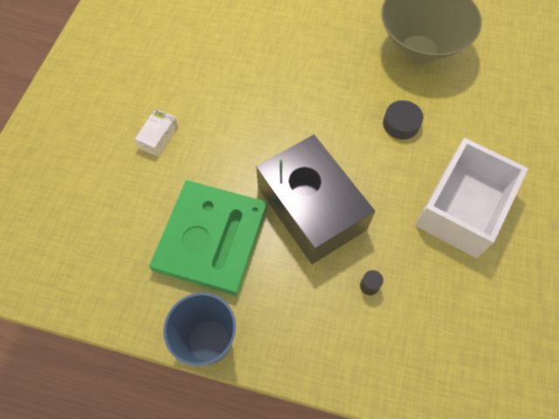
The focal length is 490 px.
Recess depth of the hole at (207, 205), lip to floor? 1 centimeter
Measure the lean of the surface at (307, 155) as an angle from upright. 90 degrees
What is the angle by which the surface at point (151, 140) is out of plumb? 89 degrees
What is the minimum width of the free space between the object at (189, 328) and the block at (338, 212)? 13 centimeters
